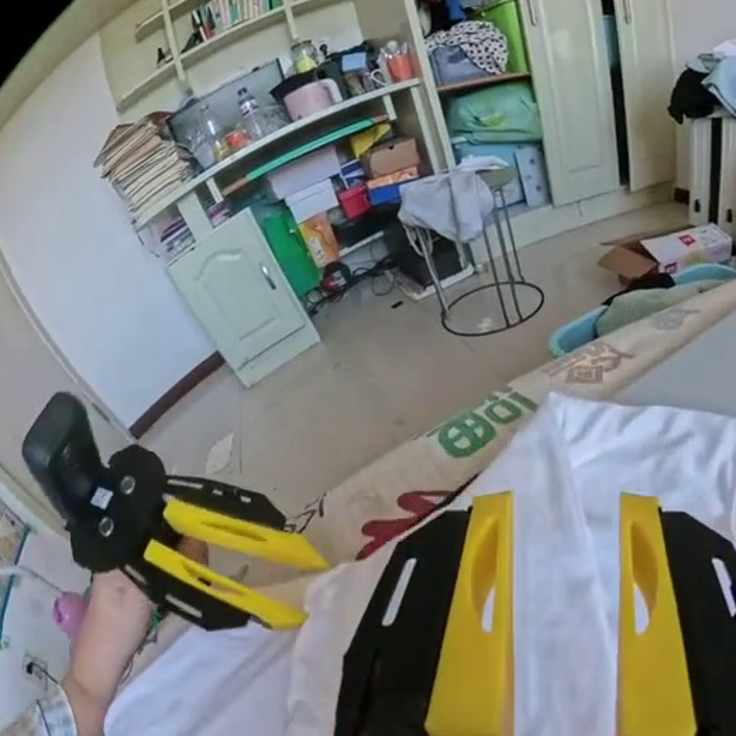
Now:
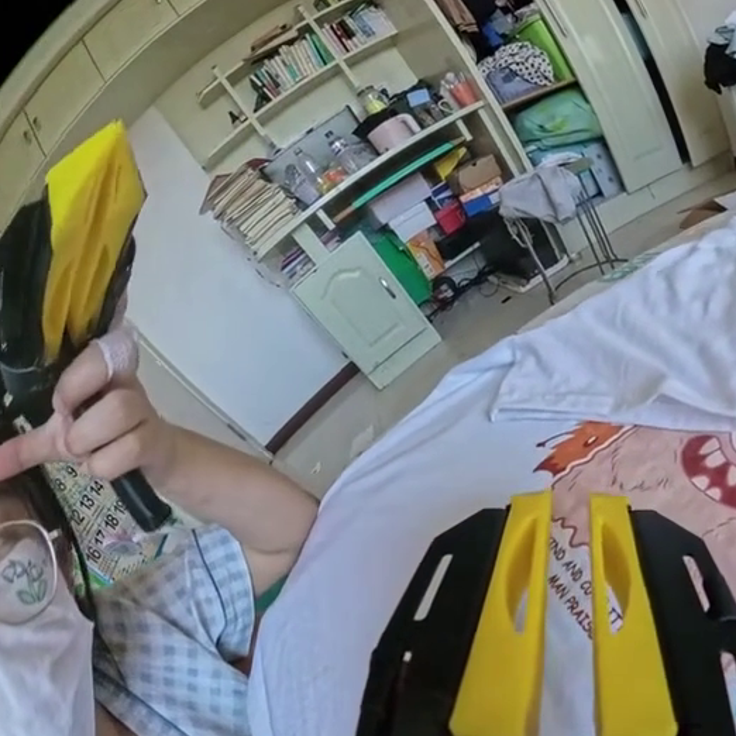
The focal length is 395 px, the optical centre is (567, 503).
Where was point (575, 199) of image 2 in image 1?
[486, 216]
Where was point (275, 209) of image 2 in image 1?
[165, 172]
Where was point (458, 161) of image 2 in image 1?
[377, 140]
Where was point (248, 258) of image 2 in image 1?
[131, 224]
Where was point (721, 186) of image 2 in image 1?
[653, 220]
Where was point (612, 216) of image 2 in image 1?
[529, 229]
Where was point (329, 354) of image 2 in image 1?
[198, 340]
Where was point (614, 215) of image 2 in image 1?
[531, 228]
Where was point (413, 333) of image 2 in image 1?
[290, 330]
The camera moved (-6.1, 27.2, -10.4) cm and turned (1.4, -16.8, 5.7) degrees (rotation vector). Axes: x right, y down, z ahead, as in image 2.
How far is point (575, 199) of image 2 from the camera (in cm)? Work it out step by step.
Same point in image 1: (486, 216)
Lens distortion: too large to triangulate
Depth by eye: about 126.0 cm
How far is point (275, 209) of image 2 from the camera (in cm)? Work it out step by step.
Same point in image 1: (165, 172)
Lens distortion: too large to triangulate
Depth by eye: about 129.4 cm
